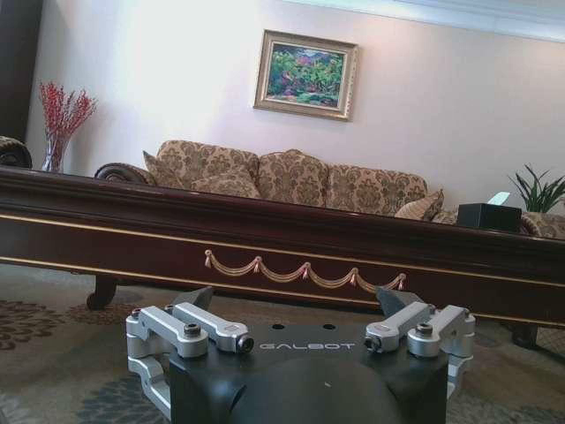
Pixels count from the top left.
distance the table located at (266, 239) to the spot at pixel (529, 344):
1.63 m
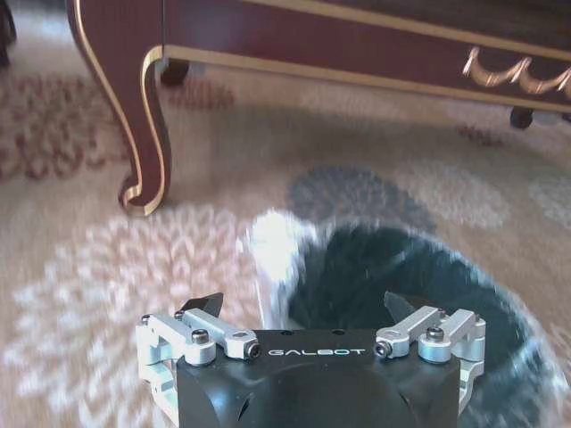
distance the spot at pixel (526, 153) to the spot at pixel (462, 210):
0.68 m
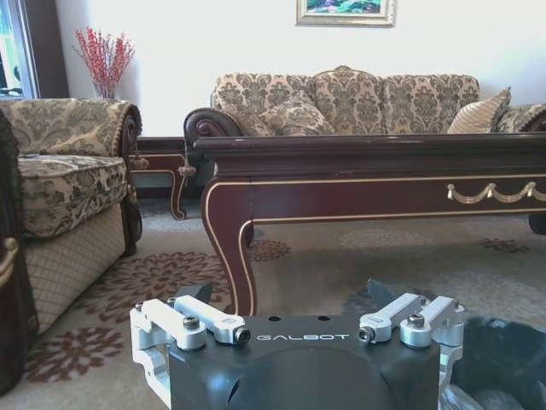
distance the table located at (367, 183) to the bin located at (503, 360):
0.46 m
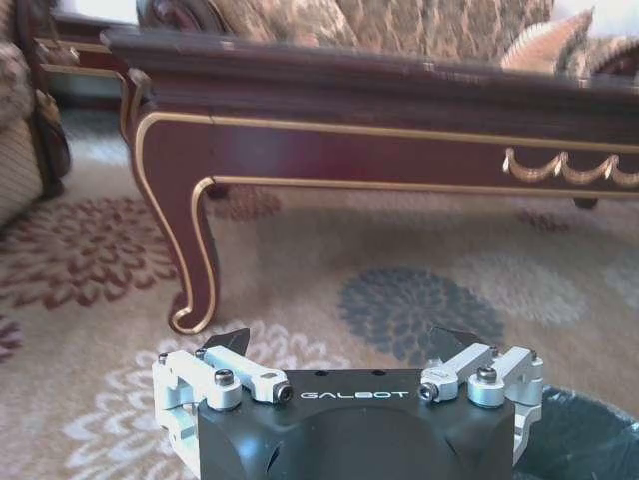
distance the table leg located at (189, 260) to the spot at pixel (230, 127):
0.24 m
